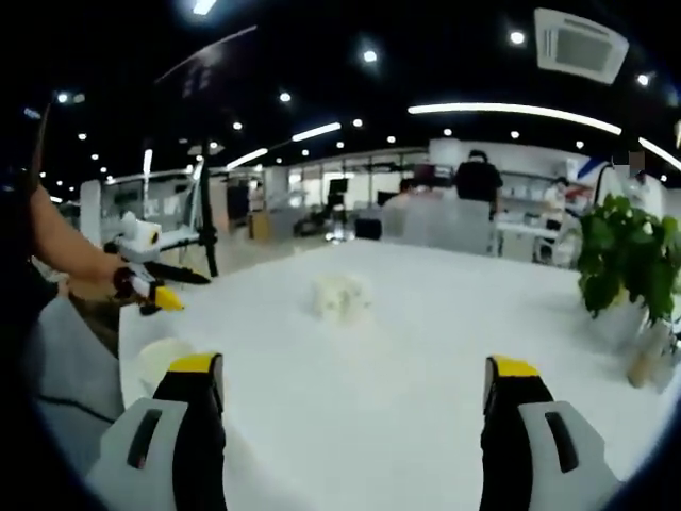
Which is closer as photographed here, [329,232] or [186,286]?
[186,286]

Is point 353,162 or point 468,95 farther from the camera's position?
point 353,162

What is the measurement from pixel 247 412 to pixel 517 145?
5508 mm

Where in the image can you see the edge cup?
[162,359]

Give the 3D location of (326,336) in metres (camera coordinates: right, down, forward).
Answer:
(-0.043, 0.134, 0.373)

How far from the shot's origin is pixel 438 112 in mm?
3463

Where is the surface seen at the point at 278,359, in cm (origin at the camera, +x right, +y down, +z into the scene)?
(-11.1, 15.2, 30.7)

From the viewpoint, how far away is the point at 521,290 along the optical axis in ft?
1.720

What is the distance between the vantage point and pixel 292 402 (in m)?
0.227

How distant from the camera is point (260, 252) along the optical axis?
14.436 feet

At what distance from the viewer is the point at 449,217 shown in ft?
3.381

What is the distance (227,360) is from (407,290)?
0.450 metres

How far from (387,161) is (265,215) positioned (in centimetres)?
334.9

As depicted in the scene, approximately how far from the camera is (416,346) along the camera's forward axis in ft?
1.113

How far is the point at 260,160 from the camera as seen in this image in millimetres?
5358

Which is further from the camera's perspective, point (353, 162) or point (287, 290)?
point (353, 162)

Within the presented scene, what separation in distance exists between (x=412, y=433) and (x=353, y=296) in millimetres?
262

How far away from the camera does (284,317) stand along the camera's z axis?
0.434 m
